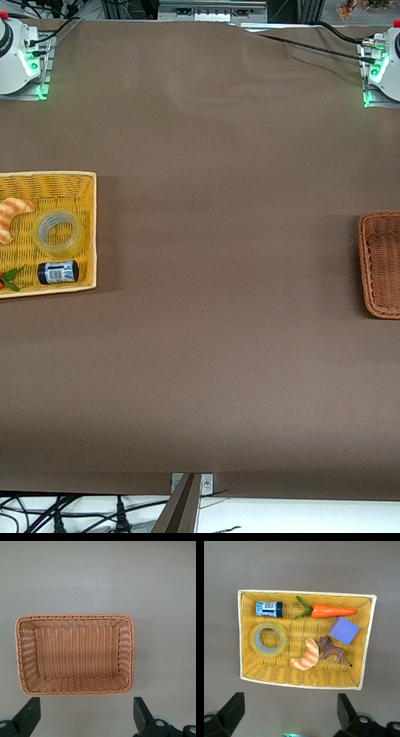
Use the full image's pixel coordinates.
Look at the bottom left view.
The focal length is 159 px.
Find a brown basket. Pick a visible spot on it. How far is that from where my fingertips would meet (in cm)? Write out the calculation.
Where the fingertips would meet: at (87, 700), depth ~ 16.4 cm
Brown basket: at (73, 617), depth ~ 43.7 cm
Ahead = object depth - fingertip depth = 43.7 - 16.4 = 27.3 cm
Right of the fingertips ~ -5.5 cm
Down from the fingertips ~ -12.7 cm
Straight-line distance = sqrt(ahead**2 + right**2 + down**2) = sqrt(27.3**2 + (-5.5)**2 + (-12.7)**2) = 30.6 cm
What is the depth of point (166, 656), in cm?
54.6
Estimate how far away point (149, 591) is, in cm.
50.8
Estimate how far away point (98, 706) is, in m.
0.539
